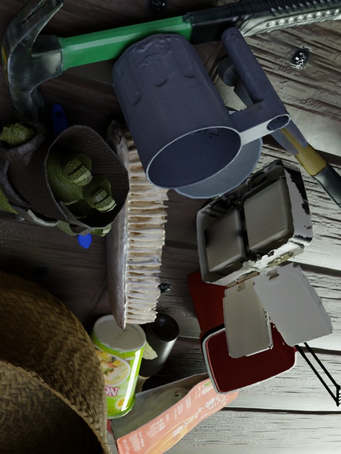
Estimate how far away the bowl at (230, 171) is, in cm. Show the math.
Edges: (178, 193), (261, 140)
Physical span parallel to the image plane ≈ 10.3 cm
Span in the image = √((261 - 178)² + (193 - 140)²) = 98 px
Focal length ≈ 580 px
Depth = focal length × physical span / span in the image = 580 × 10.3 / 98 = 61.0 cm
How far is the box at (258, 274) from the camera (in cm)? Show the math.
Edges: (258, 170), (291, 346)
Physical span parallel to the image plane ≈ 18.9 cm
Span in the image = √((291 - 258)² + (346 - 170)²) = 179 px
Depth = focal length × physical span / span in the image = 580 × 18.9 / 179 = 61.2 cm
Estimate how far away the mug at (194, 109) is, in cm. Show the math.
Edges: (130, 132), (261, 66)
Physical span parallel to the image plane ≈ 12.3 cm
Span in the image = √((261 - 130)² + (132 - 66)²) = 147 px
Depth = focal length × physical span / span in the image = 580 × 12.3 / 147 = 48.5 cm
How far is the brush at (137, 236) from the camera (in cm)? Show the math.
Edges: (125, 126), (122, 327)
Physical span parallel to the image plane ≈ 21.7 cm
Span in the image = √((125 - 122)² + (327 - 126)²) = 201 px
Depth = focal length × physical span / span in the image = 580 × 21.7 / 201 = 62.6 cm
